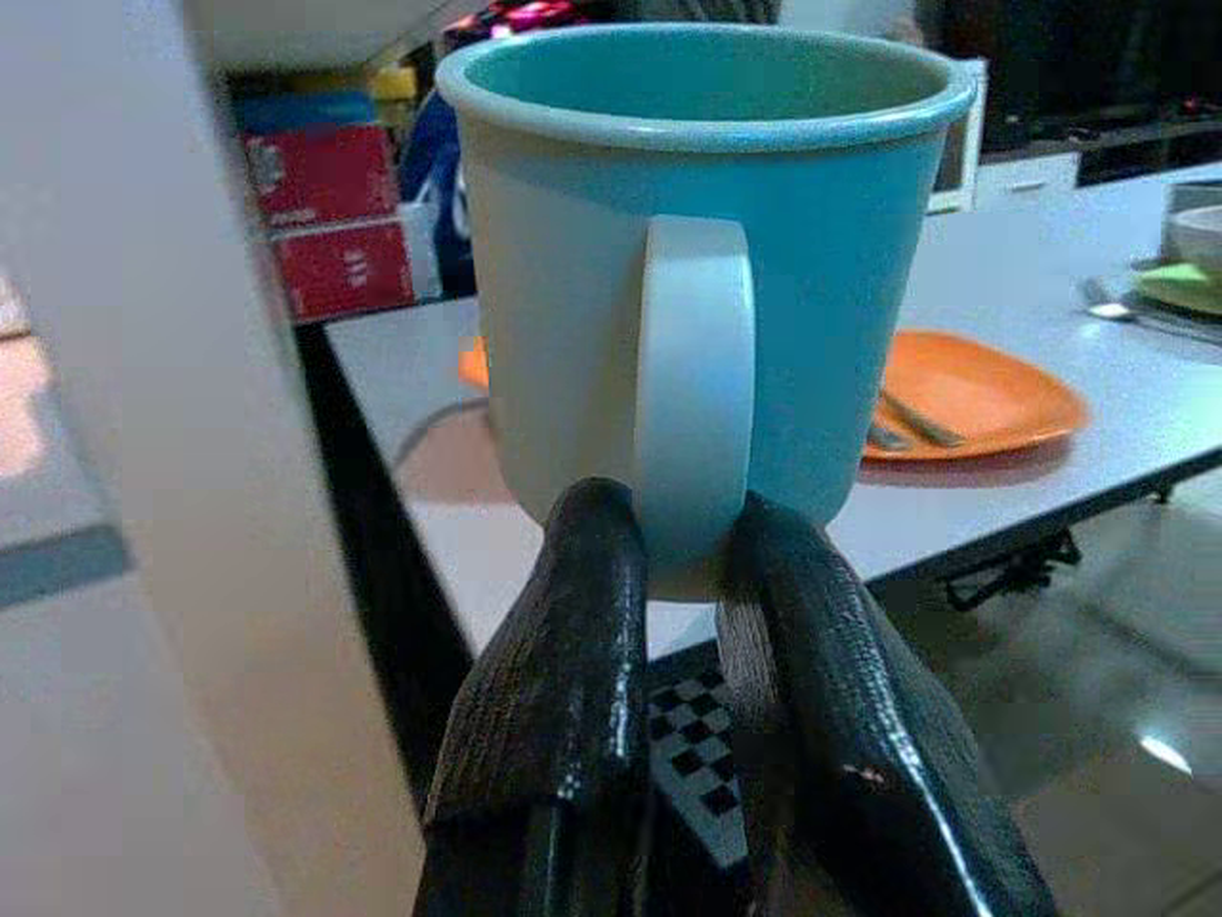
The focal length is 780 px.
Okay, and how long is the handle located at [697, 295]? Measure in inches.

1.6 in end to end.

